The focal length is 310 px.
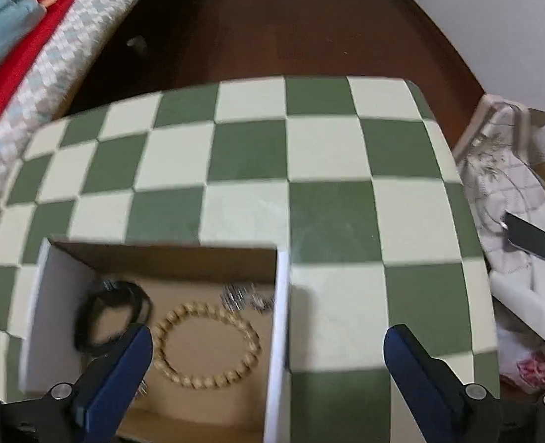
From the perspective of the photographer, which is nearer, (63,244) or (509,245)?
(63,244)

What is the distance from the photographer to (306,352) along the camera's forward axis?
0.686 feet

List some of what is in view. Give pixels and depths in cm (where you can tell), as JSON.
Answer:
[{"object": "checkered table", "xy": [319, 203], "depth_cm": 26.1}, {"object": "wooden bead bracelet", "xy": [208, 342]}, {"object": "dark phone", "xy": [528, 235], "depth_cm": 46.9}, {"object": "shallow cardboard box", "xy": [170, 253], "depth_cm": 18.9}, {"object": "black band", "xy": [111, 310]}]

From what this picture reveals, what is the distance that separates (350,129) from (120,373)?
289 mm

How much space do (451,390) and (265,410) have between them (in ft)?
0.542

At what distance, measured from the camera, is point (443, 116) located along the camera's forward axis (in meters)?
0.893

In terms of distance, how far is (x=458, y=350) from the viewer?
197 mm

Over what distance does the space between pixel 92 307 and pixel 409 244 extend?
0.275 m

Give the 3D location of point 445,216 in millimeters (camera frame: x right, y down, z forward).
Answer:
(158, -7, 248)

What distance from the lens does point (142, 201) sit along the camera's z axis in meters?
0.277

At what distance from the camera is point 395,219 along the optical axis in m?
0.250

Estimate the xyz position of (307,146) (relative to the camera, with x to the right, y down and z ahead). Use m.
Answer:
(0.034, -0.073, 0.290)

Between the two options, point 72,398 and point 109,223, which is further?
point 109,223

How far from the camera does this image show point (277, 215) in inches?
10.22

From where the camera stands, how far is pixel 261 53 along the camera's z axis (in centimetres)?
107.8

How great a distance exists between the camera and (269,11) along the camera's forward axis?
126.0 cm

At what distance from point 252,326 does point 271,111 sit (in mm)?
219
